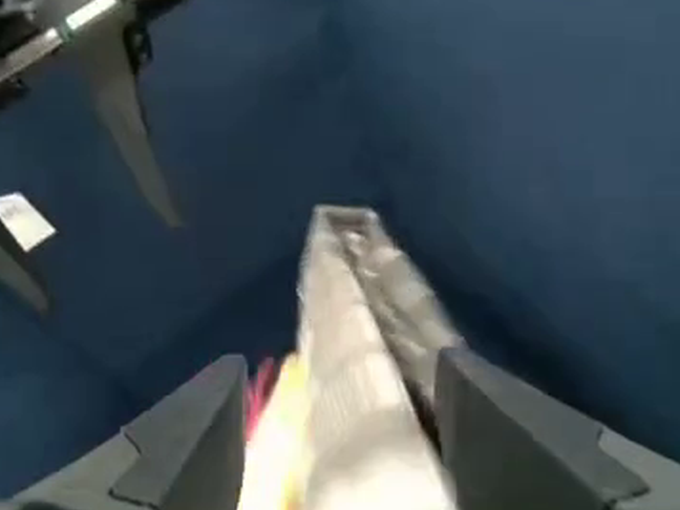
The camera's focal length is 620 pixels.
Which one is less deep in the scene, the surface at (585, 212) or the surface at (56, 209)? The surface at (585, 212)
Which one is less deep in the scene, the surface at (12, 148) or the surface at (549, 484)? The surface at (549, 484)
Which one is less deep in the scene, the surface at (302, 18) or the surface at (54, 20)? The surface at (54, 20)
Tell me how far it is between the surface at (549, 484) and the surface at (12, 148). 11.3 in
